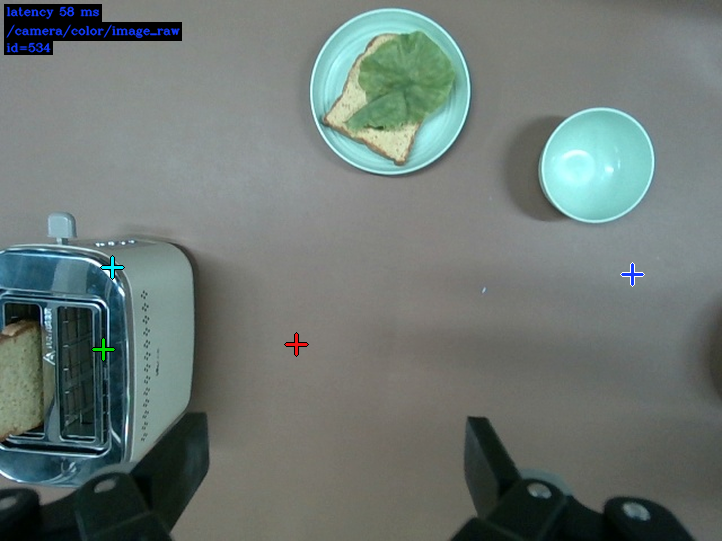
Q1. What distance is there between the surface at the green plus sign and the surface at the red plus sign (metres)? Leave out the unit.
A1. 0.240

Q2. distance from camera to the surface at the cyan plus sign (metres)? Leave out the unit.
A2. 0.428

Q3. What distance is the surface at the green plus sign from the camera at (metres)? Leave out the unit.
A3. 0.435

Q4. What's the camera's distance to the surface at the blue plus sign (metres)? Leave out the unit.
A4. 0.585

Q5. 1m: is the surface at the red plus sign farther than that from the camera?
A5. Nope

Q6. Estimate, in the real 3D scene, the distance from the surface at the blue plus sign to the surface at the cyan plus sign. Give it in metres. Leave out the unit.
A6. 0.630

